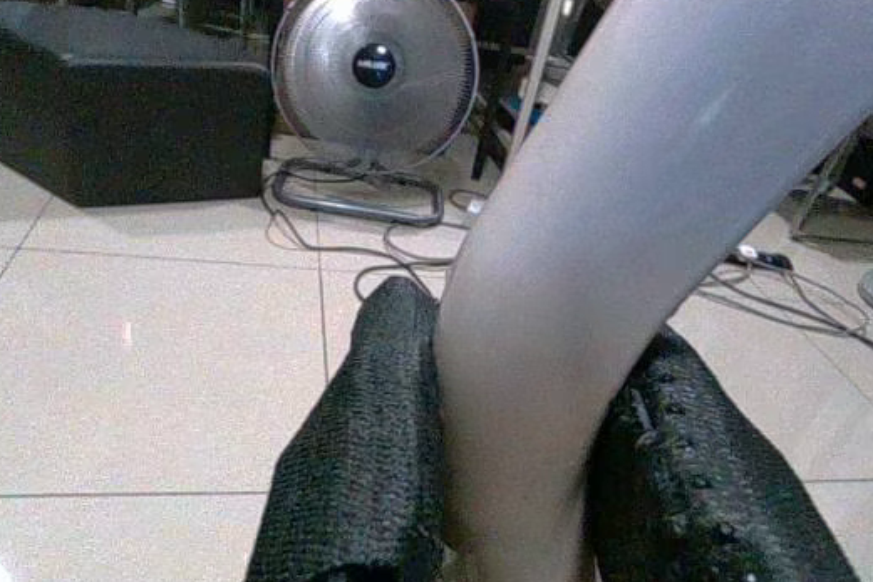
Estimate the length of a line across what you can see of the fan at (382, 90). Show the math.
Physical size ≈ 39.8 cm
Edges: (274, 74), (471, 104)
Size in the image = √((471 - 274)² + (104 - 74)²) = 199 px
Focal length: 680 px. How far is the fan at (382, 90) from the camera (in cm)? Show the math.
Depth = focal length · physical size / size in the image = 680 · 39.8 / 199 = 136.0 cm
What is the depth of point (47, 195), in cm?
126.3
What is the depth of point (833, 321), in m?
1.477
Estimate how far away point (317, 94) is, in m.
1.349
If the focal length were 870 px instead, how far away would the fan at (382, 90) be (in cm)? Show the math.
Depth = focal length · physical size / size in the image = 870 · 39.8 / 199 = 174.0 cm
